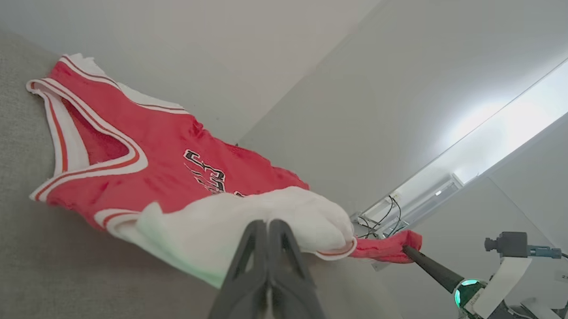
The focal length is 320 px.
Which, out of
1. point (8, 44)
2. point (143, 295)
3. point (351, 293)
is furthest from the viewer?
point (351, 293)

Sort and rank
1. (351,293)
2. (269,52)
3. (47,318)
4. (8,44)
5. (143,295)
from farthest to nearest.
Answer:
(269,52) → (351,293) → (8,44) → (143,295) → (47,318)

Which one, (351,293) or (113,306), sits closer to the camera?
(113,306)

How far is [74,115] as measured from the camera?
272 millimetres

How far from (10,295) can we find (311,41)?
66.8cm

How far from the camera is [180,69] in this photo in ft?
2.045

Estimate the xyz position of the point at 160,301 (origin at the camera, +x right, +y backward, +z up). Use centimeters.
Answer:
(-8.7, -21.8, -10.1)

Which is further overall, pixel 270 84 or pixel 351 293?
pixel 270 84

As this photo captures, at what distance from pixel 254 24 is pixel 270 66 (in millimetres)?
104

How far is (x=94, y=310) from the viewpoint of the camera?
0.182 m

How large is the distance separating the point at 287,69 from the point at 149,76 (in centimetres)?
29.3

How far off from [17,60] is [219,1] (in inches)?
14.34

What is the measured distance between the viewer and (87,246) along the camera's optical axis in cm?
20.4

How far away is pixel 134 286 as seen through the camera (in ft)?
0.694

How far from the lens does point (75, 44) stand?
0.512 metres

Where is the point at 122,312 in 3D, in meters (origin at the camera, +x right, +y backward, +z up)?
(-0.102, -0.194, -0.097)

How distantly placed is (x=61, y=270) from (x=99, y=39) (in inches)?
18.28

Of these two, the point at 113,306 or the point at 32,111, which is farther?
the point at 32,111

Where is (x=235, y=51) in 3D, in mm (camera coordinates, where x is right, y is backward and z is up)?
(-97, -647, 214)

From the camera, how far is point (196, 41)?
23.55 inches

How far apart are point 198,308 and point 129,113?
0.686 ft

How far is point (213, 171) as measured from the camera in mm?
385

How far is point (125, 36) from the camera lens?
0.538m
